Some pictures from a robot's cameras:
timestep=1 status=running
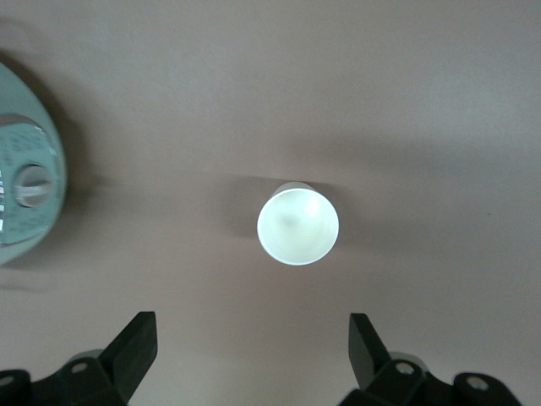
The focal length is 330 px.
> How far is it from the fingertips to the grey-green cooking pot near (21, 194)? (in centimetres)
26.0 cm.
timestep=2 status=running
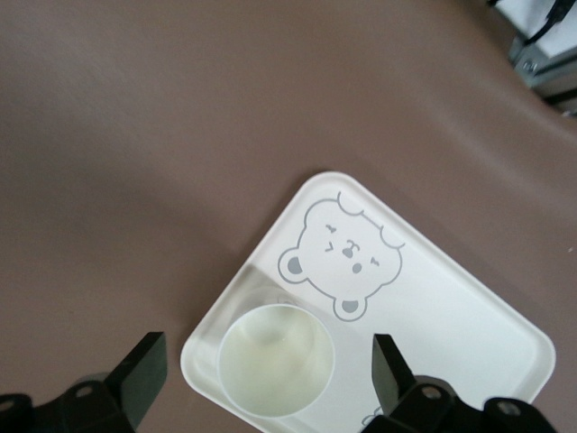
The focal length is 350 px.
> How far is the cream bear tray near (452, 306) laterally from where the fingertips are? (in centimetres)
Right 16.1 cm.
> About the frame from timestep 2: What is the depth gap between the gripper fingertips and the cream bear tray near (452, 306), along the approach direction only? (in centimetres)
16.0 cm.
